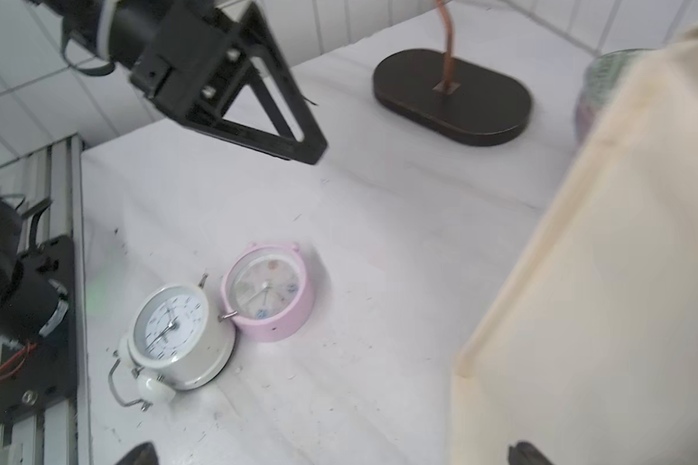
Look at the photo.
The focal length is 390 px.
Width-wise, the pink alarm clock comes in at nine centimetres.
The range from the camera to the pink alarm clock is thirty-eight centimetres.
